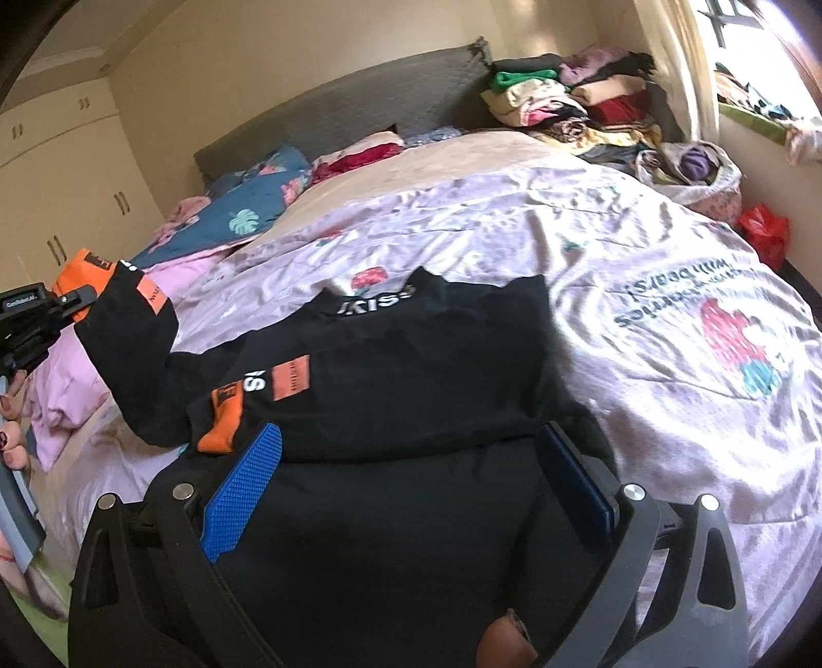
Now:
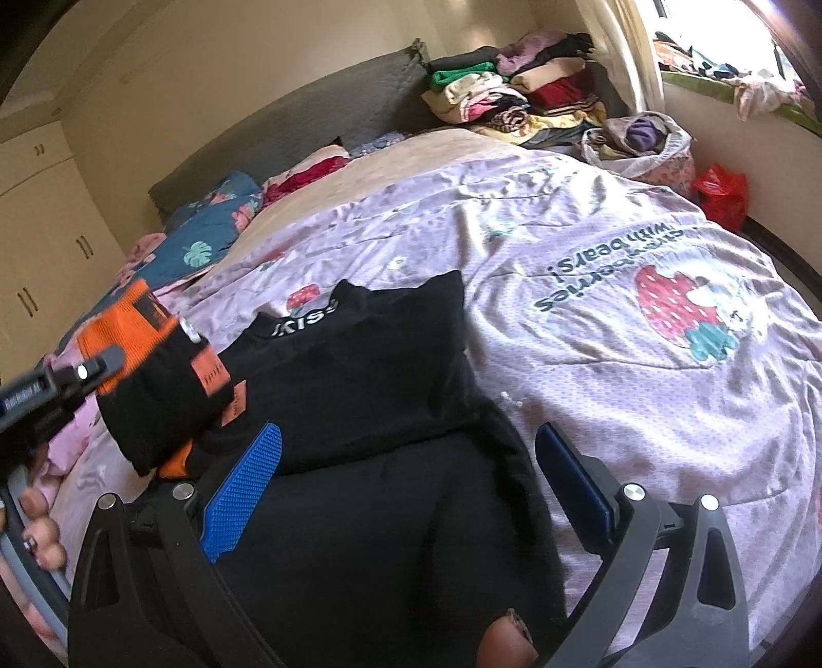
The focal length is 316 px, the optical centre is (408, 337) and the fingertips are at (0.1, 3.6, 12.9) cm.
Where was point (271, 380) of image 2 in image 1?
[338, 360]
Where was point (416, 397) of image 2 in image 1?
[507, 395]
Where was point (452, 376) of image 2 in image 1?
[546, 379]
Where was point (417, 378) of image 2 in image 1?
[507, 376]
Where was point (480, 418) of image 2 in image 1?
[573, 422]
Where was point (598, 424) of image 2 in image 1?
[673, 437]
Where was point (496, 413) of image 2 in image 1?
[589, 419]
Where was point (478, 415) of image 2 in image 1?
[571, 420]
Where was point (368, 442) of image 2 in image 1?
[454, 436]
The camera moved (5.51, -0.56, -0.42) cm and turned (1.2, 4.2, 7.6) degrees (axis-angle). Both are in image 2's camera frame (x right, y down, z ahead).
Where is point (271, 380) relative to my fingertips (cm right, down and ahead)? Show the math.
Same point in image 1: (338, 360)
Lens distortion: too large to triangulate
Depth by eye ≈ 30.2 cm
Right of the camera ≈ -14.1 cm
Down from the camera ≈ 4.4 cm
Offset = (right, down, depth) − fingertips = (-14.1, 4.4, 30.2) − (0.1, 3.6, 12.9) = (-14.2, 0.8, 17.3) cm
Between the fingers? no
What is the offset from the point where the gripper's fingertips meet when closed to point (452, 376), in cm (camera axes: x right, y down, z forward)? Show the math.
Same point in image 1: (546, 379)
Lens distortion: too large to triangulate
Depth by eye ≈ 21.9 cm
Right of the camera = (x − centre x) × depth ÷ focal length = (452 − 408) × 21.9 ÷ 316 = 3.0 cm
Down from the camera = (y − centre y) × depth ÷ focal length = (376 − 337) × 21.9 ÷ 316 = 2.7 cm
Offset = (right, down, depth) − fingertips = (3.0, 2.7, 21.9) − (0.1, 3.6, 12.9) = (2.9, -0.9, 9.0) cm
Between the fingers? no
